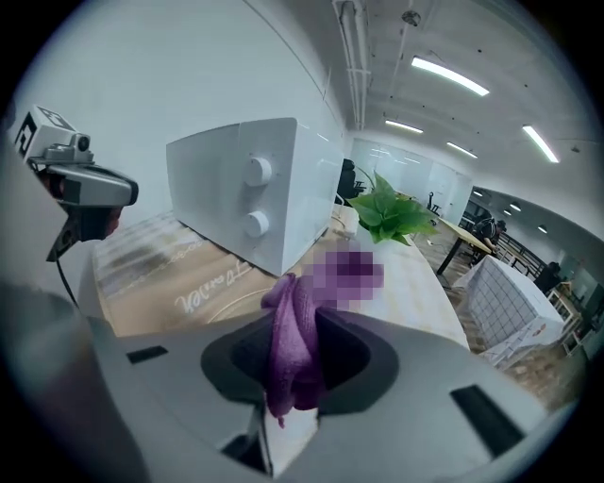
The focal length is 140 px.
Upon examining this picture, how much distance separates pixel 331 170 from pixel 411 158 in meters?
5.756

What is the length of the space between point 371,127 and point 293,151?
589.4 cm

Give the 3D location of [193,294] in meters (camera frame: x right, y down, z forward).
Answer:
(-0.173, 0.090, 0.190)

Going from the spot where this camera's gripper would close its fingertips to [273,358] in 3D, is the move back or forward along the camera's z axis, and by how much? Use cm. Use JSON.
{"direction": "back", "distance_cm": 3.3}

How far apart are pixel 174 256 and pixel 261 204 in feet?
0.845

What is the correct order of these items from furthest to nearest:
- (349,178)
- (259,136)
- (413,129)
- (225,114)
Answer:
1. (413,129)
2. (349,178)
3. (225,114)
4. (259,136)

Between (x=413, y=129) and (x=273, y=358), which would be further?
(x=413, y=129)

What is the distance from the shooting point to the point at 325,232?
45.1 centimetres

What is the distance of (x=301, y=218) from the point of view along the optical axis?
0.786ft

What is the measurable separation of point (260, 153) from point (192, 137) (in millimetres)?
202

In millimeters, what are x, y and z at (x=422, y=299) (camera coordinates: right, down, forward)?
(270, 135, 245)

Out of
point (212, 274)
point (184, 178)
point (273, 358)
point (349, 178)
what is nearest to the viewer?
point (273, 358)

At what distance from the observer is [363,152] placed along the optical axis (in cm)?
444.3

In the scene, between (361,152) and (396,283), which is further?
(361,152)

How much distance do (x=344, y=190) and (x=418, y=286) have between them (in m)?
2.209

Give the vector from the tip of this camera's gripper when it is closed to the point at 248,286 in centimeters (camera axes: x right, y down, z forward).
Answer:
(-8.5, 3.0, 12.8)

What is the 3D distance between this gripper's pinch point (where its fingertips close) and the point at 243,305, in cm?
13.5

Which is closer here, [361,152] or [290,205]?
[290,205]

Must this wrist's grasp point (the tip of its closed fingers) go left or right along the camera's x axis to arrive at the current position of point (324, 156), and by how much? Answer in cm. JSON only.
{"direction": "right", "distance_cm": 5.0}

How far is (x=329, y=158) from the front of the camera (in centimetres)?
26.9

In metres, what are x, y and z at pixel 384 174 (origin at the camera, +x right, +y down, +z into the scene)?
(3.023, -2.318, 4.456)

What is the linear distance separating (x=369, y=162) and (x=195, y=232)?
18.765ft

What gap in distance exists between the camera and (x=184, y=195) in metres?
0.310

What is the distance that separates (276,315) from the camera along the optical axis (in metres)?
0.085

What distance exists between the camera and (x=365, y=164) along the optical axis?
4587 millimetres

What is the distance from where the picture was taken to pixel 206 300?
7.53 inches

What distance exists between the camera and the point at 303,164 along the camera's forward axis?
182 millimetres
